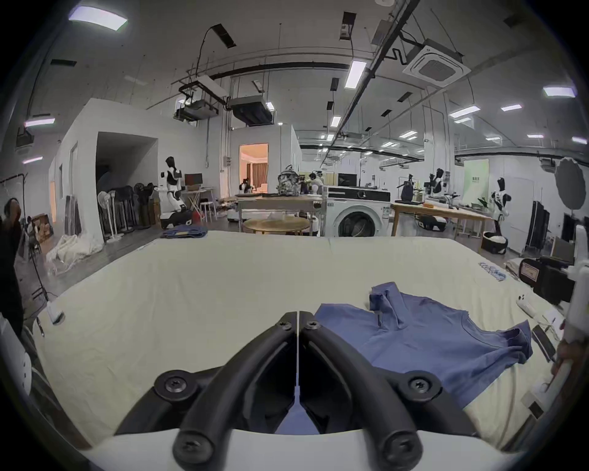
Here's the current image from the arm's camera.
Next, the distance between the surface at (418, 130) and the surface at (222, 350). The distance of the surface at (418, 130) from the surface at (222, 350) is about 9.15 m.
what is distance of the surface at (222, 350) to the camera In this image, the depth of the surface at (222, 350) is roughly 0.28 m.
Distance from camera to the surface at (270, 125): does it exceed 12 m? (yes/no) no
